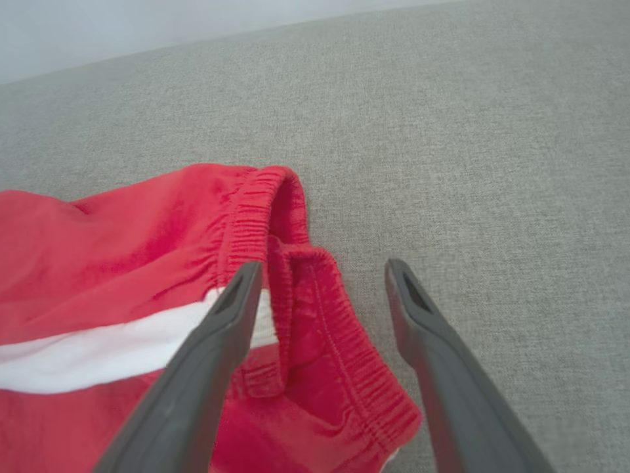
Euclidean distance pixel (x=174, y=184) to the garment seen at (x=110, y=263): 0.052 metres
depth reading for the garment seen at (x=110, y=263): 0.165 metres
pixel (x=298, y=324) depth from viewpoint: 0.136 metres
pixel (x=46, y=57) depth value: 0.506 metres
